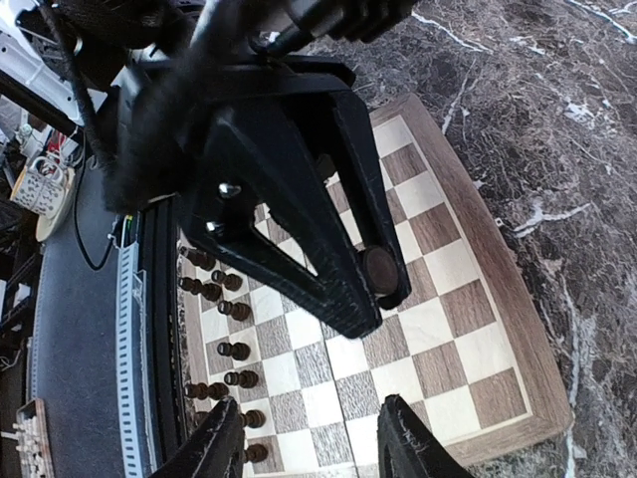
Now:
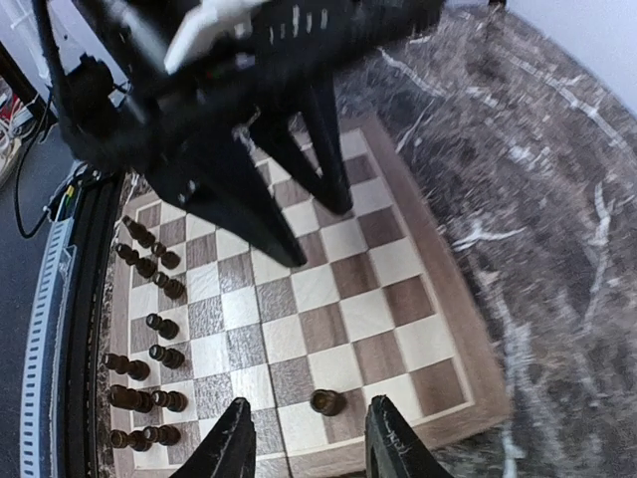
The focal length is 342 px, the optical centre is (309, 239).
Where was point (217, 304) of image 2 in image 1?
[282, 323]
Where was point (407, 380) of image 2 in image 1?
[467, 392]
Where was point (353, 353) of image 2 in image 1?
[414, 366]
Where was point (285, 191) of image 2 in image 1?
[336, 197]
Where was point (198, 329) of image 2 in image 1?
[268, 349]
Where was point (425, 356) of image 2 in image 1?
[485, 366]
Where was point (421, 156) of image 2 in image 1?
[470, 131]
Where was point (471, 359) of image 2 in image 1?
[531, 368]
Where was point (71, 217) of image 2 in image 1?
[135, 242]
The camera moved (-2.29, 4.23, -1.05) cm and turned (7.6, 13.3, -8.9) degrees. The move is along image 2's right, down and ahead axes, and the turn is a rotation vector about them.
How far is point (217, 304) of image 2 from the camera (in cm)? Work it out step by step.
In image 1: (282, 323)
Lens distortion: small
Without the rotation = (282, 323) rotated by (-7.6, -13.3, 8.9) degrees = (178, 367)
Disparity in y = 367 − 304 = 63 px
Pixels from centre = 367 − 239 = 128 px
Depth = (focal length × move down − pixels from centre × move ahead) ÷ disparity = (342 × 4.23 − 128 × (-1.05)) ÷ 63 = (1446.66 − (-134.4)) ÷ 63 = 1581.06 ÷ 63 = 25.1 cm
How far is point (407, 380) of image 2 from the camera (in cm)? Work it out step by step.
In image 1: (467, 392)
Lens distortion: too large to triangulate
Depth by eye ≈ 19.2 cm
